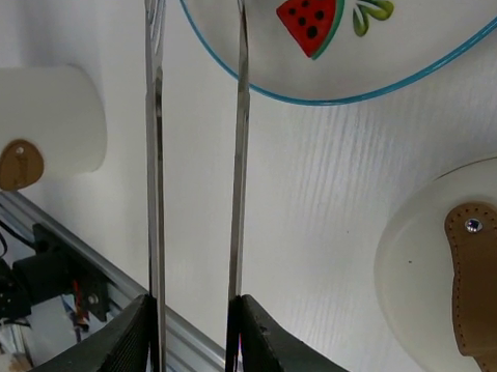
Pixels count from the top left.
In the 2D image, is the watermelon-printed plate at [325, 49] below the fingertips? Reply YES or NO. NO.
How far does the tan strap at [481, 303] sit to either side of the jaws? Probably 10.2 centimetres right.
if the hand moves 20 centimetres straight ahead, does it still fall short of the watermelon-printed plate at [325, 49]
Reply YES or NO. NO
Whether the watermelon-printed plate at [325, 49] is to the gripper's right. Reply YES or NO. YES
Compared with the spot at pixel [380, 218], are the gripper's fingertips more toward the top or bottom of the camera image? The gripper's fingertips are nearer the bottom of the camera image than the spot at pixel [380, 218].
